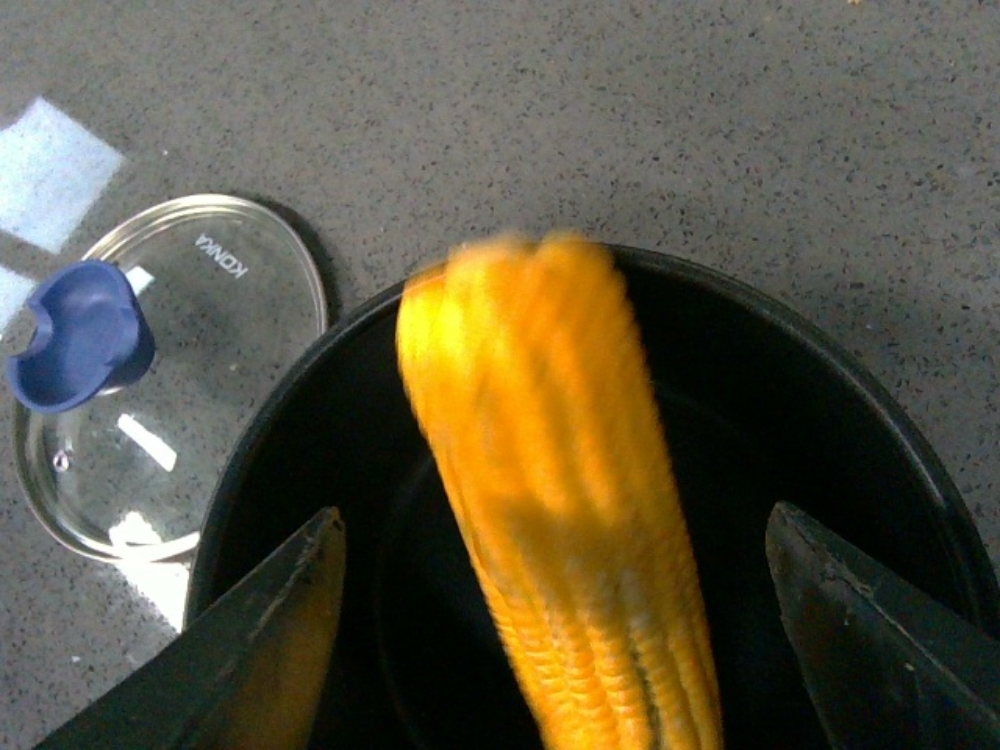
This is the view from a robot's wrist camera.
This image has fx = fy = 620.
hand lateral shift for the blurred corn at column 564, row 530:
right 0.005m
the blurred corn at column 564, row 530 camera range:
0.125m
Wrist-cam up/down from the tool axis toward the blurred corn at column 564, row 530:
down
